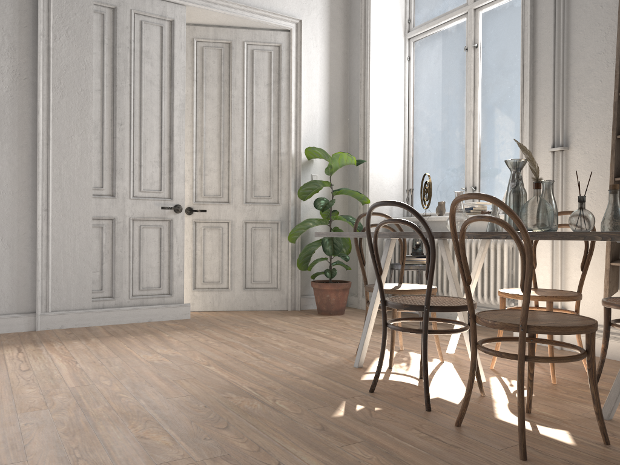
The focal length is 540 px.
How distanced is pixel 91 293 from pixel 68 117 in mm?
1431

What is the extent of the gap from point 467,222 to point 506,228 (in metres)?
0.19

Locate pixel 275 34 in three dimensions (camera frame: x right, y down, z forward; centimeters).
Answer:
(-35, -203, 537)

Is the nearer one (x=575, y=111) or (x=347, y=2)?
(x=575, y=111)

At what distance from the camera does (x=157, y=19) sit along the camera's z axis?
4.72m

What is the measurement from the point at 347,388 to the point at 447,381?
549mm

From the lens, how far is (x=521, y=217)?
97.7 inches

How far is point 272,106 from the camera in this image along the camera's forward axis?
5.38 metres

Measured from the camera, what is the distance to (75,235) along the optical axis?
435 cm

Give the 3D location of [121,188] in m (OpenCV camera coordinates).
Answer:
(-1.60, -0.41, 4.55)

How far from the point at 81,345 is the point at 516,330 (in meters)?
2.90

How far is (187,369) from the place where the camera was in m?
3.03

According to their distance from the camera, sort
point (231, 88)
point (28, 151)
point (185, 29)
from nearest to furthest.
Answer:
point (28, 151), point (185, 29), point (231, 88)

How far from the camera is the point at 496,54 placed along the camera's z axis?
474 centimetres

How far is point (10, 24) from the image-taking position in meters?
4.09

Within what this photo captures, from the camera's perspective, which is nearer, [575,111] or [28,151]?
[575,111]

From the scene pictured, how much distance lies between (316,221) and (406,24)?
235cm

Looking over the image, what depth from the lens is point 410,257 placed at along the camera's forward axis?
14.7 feet

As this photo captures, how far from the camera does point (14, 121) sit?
162 inches

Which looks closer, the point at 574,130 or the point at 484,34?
the point at 574,130

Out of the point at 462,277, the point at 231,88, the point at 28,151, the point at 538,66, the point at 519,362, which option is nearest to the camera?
the point at 519,362

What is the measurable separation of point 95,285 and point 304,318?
71.5 inches

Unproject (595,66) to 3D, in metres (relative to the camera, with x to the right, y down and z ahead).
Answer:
(1.84, -1.10, 3.46)
